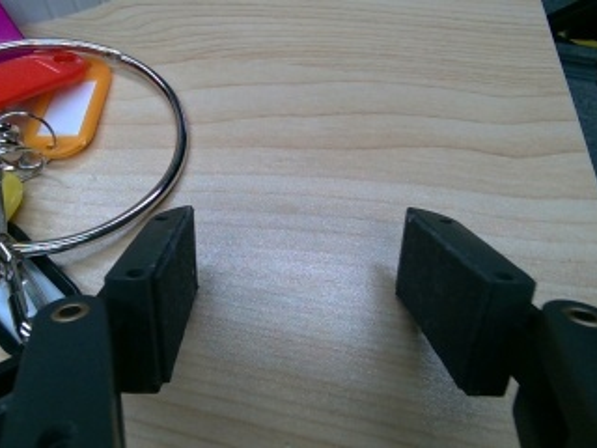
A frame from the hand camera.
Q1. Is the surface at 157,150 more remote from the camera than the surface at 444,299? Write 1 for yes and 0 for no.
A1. 1

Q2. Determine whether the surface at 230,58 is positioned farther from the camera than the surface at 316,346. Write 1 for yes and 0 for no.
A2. 1

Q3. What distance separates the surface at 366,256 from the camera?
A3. Approximately 4.5in.

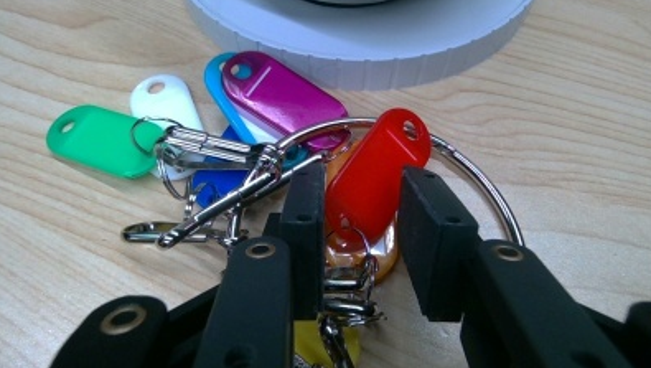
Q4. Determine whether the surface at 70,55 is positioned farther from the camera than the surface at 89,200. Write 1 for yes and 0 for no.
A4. 1

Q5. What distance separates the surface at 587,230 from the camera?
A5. Approximately 4.4in.

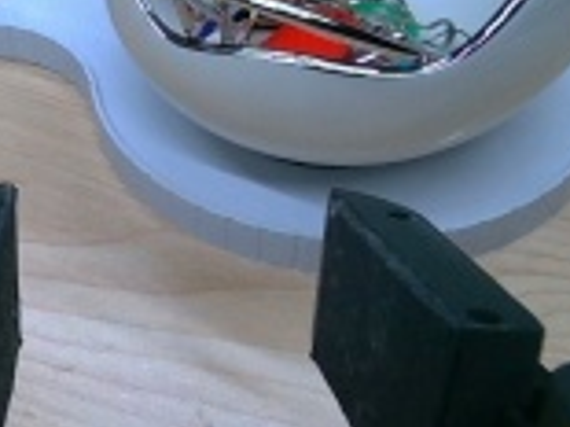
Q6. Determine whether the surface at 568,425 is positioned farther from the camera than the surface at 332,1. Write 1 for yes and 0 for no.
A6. 0

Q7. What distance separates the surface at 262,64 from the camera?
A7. Approximately 7.4in.

